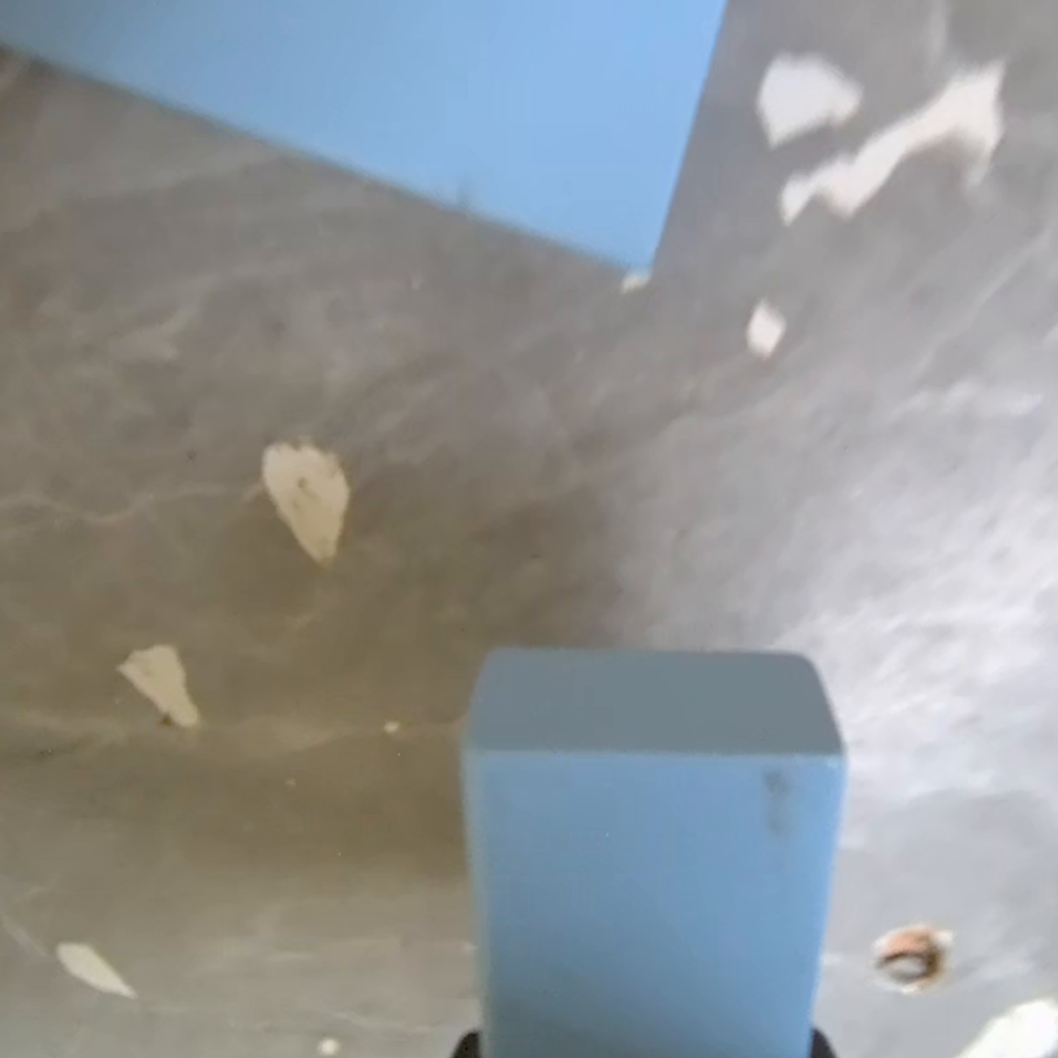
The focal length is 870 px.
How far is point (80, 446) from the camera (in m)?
0.097
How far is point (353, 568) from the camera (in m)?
0.102
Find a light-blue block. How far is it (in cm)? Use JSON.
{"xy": [653, 772], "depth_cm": 6.6}
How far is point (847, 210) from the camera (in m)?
0.090
